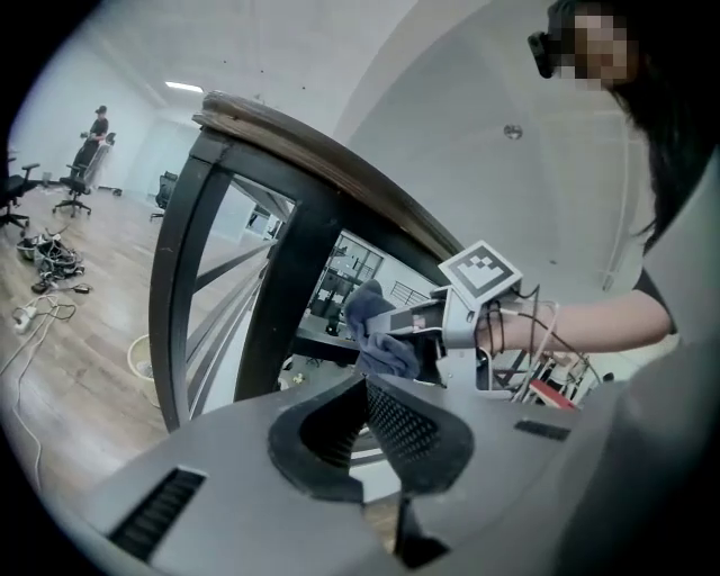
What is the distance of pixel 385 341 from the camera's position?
0.184 meters

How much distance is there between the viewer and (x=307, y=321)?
818.8cm

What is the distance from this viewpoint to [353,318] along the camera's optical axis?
0.712 feet

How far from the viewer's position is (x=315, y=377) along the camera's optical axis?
4958 millimetres

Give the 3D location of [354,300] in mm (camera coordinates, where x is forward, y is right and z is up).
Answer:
(225, -12, -15)

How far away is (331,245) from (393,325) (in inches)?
4.61

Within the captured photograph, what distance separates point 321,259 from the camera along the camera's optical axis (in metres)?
0.195

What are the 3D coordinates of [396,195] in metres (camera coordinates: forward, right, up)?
(0.184, 0.038, 0.112)

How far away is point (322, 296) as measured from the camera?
9096 millimetres

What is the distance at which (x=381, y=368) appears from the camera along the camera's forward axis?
0.601 feet

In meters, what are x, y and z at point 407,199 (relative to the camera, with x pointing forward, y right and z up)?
(0.192, 0.054, 0.111)

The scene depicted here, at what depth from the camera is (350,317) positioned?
0.218m

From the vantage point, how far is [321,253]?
193 mm
